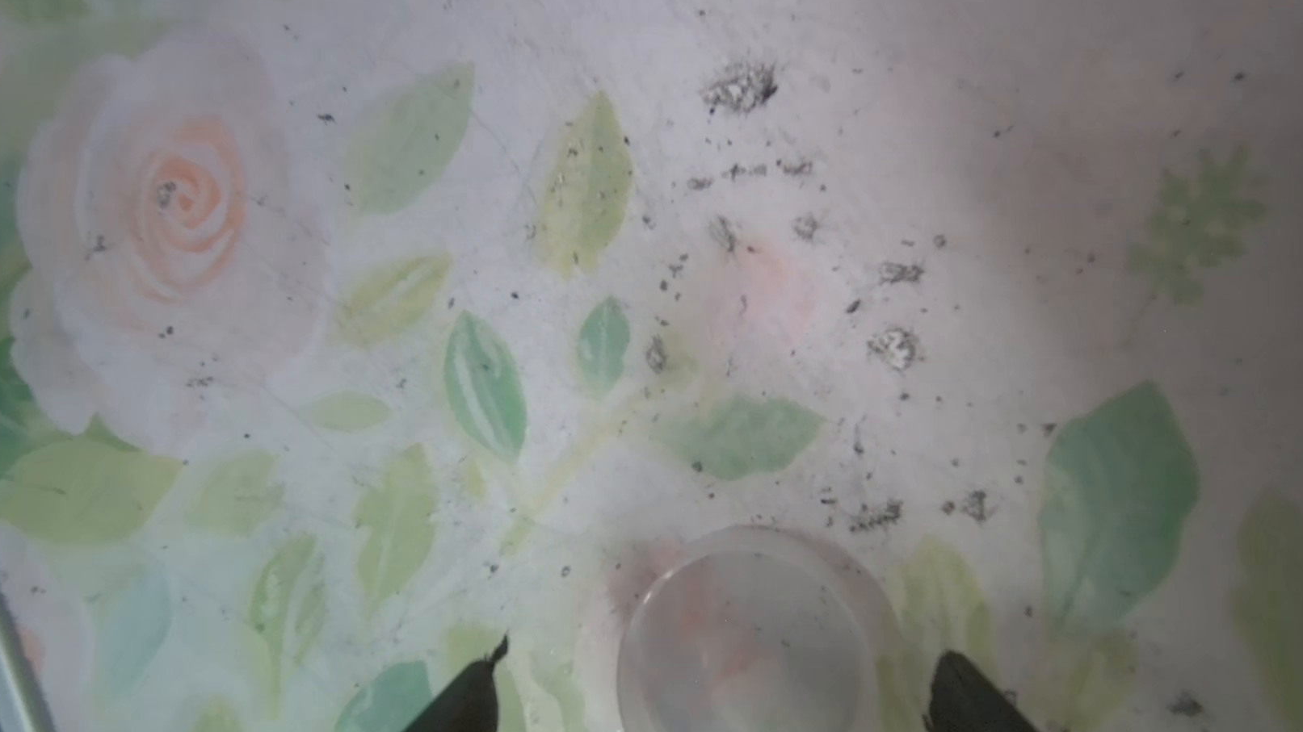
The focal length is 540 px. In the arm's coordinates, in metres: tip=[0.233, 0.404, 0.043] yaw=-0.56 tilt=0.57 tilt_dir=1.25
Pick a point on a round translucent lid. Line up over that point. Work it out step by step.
Round translucent lid: pixel (749, 671)
Where the gripper would land: (733, 625)
Error right in the image ≈ 0.004 m
Error up in the image ≈ -0.010 m
Image right, in the arm's axes = (cos(yaw), sin(yaw)) = (cos(-0.56), sin(-0.56)) = (0.847, -0.531)
Image up, in the arm's axes = (-sin(yaw), cos(yaw)) = (0.531, 0.847)
Move = error right · image right + error up · image up = 0.004 · (0.847, -0.531) + (-0.010) · (0.531, 0.847) = (-0.002, -0.011) m
New position = tip + move = (0.233, 0.404) + (-0.002, -0.011) = (0.231, 0.393) m
Distance to move = √((-0.002)² + (-0.011)²) = 0.011 m
Lined up before moving (within 0.02 m)? 0.011 < 0.02, so yes
